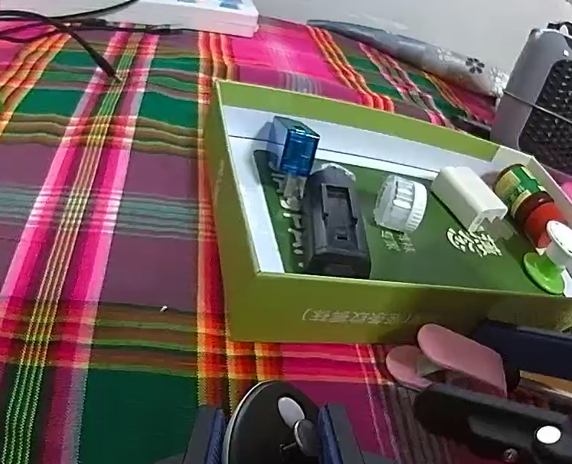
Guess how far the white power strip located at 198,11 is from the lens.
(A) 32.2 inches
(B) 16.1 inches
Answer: (B)
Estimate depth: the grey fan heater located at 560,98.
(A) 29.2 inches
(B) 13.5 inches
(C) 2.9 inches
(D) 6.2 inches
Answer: (B)
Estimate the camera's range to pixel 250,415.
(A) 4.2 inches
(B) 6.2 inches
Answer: (A)
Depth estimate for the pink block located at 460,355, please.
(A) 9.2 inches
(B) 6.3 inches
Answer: (B)
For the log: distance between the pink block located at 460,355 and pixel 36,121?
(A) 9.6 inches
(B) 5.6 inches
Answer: (A)
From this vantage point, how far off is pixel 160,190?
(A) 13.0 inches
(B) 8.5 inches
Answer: (B)
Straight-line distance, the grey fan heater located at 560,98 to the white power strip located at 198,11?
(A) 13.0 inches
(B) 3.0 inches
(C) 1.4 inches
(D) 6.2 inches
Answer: (A)
